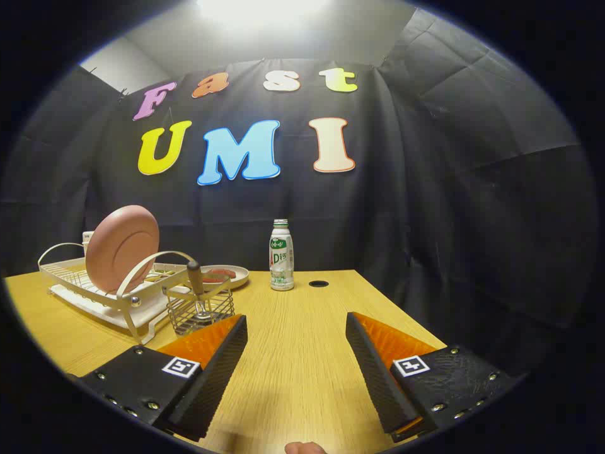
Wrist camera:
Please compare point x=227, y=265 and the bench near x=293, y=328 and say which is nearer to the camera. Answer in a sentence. The bench near x=293, y=328 is closer to the camera.
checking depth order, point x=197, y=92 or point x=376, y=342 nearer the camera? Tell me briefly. Point x=376, y=342.
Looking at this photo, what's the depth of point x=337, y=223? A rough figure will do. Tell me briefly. 0.75 metres, roughly.
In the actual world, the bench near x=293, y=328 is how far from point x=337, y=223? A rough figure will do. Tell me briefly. About 0.52 metres apart.
